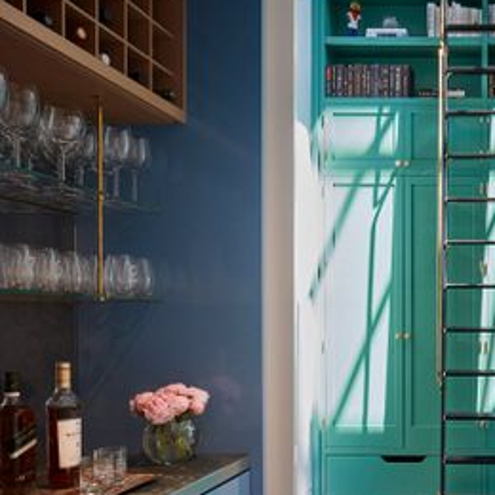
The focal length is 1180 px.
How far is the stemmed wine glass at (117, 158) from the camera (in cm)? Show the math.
Opposite edges: (117, 127), (117, 199)
True size ≈ 20.2 cm
Size in pixels = 199 − 127 = 72 px
Depth = focal length × true size ÷ size in pixels = 1180 × 20.2 ÷ 72 = 331.1 cm
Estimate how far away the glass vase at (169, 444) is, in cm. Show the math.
Opposite edges: (142, 441), (196, 441)
True size ≈ 15.1 cm
Size in pixels = 196 − 142 = 54 px
Depth = focal length × true size ÷ size in pixels = 1180 × 15.1 ÷ 54 = 330.0 cm
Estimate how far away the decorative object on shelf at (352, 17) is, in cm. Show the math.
Opposite edges: (353, 0), (353, 35)
True size ≈ 23.1 cm
Size in pixels = 35 − 0 = 35 px
Depth = focal length × true size ÷ size in pixels = 1180 × 23.1 ÷ 35 = 778.8 cm
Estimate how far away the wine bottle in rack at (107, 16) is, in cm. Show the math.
Opposite edges: (106, 1), (106, 27)
True size ≈ 6.7 cm
Size in pixels = 27 − 1 = 26 px
Depth = focal length × true size ÷ size in pixels = 1180 × 6.7 ÷ 26 = 304.1 cm
